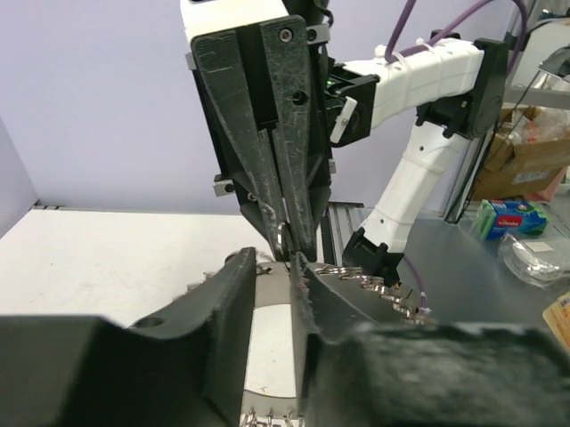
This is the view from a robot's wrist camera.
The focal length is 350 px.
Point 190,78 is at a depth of 71 centimeters.
